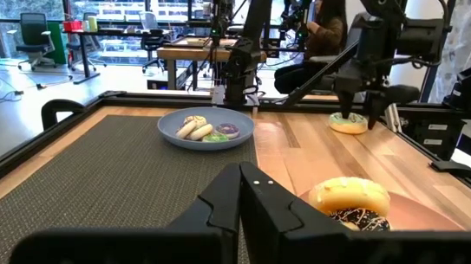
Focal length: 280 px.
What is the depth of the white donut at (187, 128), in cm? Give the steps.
Physical span ≈ 4.5 cm
Edge pixels: (178, 137), (194, 121)
Span in pixels = √((194 − 178)² + (137 − 121)²) = 23 px
Distance = focal length × physical span / span in pixels = 280 × 4.5 / 23 = 54.8 cm
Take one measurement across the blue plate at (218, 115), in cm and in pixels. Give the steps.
Physical span ≈ 19.6 cm
Edge pixels: (158, 128), (253, 128)
Span in pixels = 253 − 158 = 95 px
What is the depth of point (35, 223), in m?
0.33
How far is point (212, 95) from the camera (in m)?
0.80
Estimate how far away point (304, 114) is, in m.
0.75
